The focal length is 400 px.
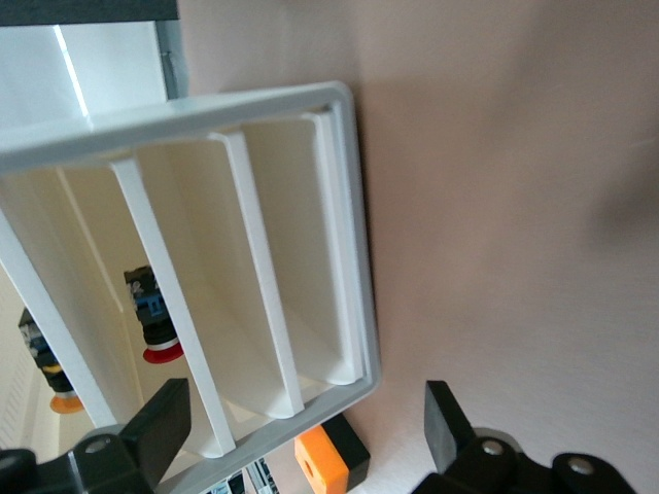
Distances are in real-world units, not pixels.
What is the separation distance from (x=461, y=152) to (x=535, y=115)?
47 millimetres

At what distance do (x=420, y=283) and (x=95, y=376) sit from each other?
0.223 metres

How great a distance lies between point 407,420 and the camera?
366 millimetres

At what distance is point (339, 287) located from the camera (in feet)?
1.101

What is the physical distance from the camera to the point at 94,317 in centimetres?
33.3

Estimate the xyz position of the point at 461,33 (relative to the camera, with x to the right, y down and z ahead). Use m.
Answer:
(0.065, -0.109, 0.198)

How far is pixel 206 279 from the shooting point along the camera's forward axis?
2.034 feet

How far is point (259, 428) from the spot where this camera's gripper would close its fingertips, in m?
0.204

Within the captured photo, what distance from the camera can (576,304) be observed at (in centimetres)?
18.9

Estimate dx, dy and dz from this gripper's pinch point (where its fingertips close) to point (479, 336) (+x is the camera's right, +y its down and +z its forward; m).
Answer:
(0.103, -0.009, 0.088)

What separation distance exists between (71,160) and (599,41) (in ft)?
0.804

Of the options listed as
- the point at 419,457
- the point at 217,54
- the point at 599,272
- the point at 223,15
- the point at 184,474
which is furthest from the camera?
the point at 217,54

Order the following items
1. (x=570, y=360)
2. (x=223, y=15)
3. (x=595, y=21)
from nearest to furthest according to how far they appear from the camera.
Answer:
(x=595, y=21)
(x=570, y=360)
(x=223, y=15)

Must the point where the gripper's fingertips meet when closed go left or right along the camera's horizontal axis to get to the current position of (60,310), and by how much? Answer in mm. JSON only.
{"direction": "left", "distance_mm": 151}

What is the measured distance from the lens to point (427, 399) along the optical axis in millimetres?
147

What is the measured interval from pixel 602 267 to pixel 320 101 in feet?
0.622

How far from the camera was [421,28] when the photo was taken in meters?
0.219

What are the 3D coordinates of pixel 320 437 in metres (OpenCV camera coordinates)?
(-0.014, 0.222, 0.472)

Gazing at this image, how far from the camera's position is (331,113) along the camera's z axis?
0.906 feet

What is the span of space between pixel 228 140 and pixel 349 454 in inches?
15.10

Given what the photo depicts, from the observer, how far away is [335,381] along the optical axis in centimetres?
37.5

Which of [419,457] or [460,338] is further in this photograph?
[419,457]

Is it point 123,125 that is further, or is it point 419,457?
point 419,457

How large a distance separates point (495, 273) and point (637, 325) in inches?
2.82

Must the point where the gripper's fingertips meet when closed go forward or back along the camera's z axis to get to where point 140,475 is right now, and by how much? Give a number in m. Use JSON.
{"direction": "back", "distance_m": 0.075}

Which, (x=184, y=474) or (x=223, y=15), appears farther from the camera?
(x=223, y=15)

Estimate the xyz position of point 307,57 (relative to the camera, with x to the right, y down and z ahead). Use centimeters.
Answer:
(-2.1, -16.1, 32.9)
